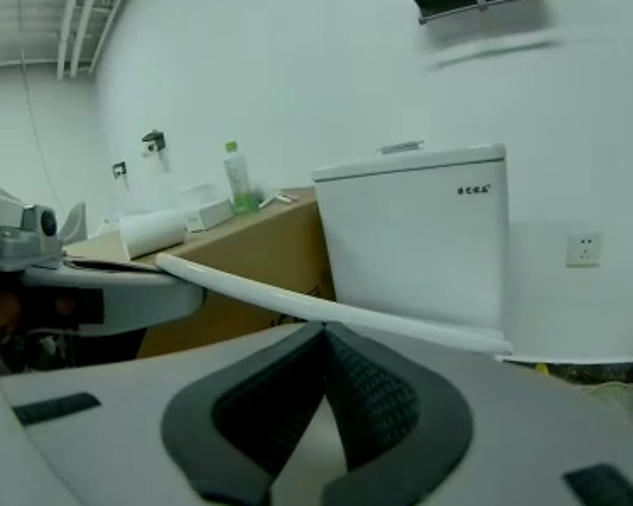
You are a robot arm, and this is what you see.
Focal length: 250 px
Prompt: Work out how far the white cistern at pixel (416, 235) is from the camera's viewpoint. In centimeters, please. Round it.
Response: The white cistern at pixel (416, 235) sits about 41 centimeters away.

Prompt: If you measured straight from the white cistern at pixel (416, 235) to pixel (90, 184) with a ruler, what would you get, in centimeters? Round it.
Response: Best guess: 374 centimeters.

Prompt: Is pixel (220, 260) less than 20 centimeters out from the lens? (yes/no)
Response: No

